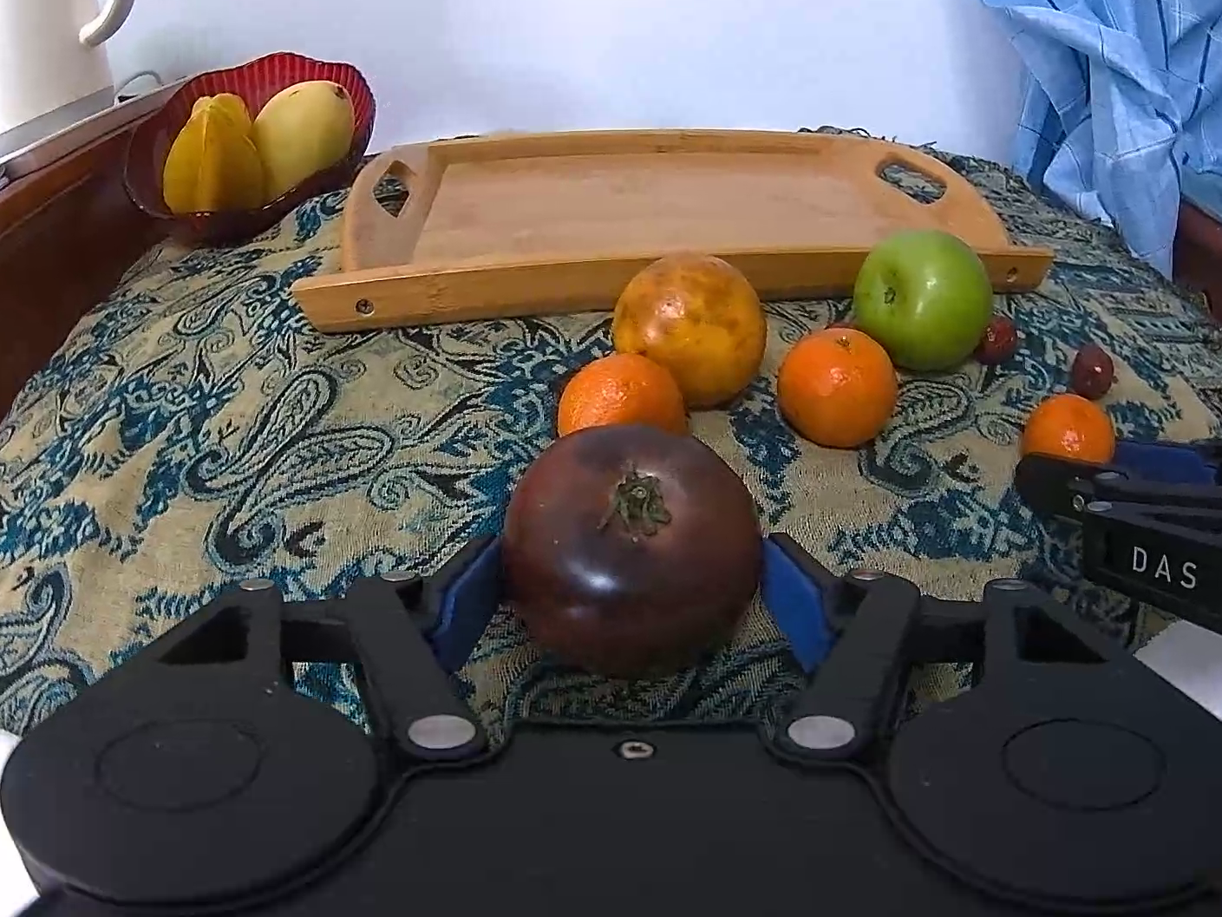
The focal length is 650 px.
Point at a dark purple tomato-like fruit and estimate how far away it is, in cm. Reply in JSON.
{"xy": [630, 545], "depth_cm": 14.2}
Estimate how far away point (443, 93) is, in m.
0.625
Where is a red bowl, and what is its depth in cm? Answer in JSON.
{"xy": [287, 73], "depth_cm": 47.1}
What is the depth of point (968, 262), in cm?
23.0
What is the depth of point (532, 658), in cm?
15.1
